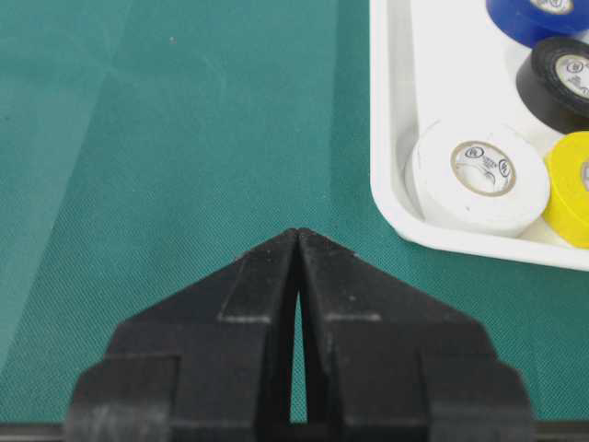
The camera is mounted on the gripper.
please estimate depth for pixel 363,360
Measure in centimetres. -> I'd estimate 7.5 centimetres.
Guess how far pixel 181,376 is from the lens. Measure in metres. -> I'd estimate 0.072 metres.
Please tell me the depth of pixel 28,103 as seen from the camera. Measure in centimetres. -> 32.0 centimetres from the camera.
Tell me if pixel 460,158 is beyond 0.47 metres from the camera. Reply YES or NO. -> NO
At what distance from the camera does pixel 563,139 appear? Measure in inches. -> 13.2 inches from the camera.
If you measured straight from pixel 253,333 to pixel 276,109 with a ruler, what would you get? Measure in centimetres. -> Somewhere around 27.5 centimetres.
